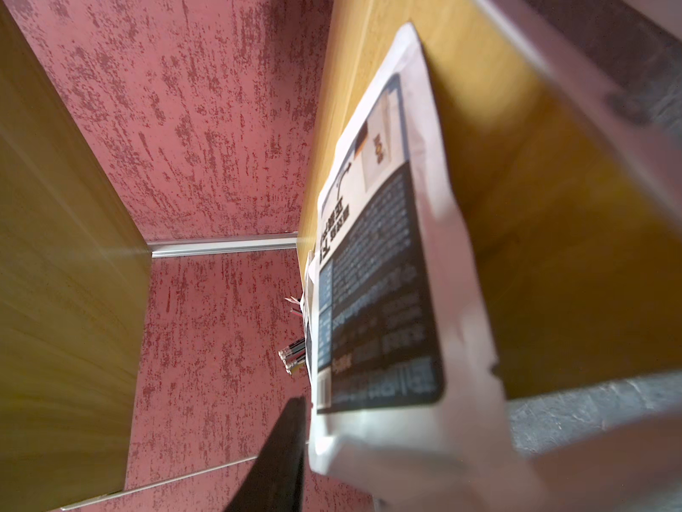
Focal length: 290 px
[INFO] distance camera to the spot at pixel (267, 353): 75.8 centimeters
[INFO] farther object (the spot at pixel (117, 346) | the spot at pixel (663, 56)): The spot at pixel (117, 346)
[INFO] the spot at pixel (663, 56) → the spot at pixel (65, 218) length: 34.4 centimeters
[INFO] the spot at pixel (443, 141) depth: 7.6 centimeters
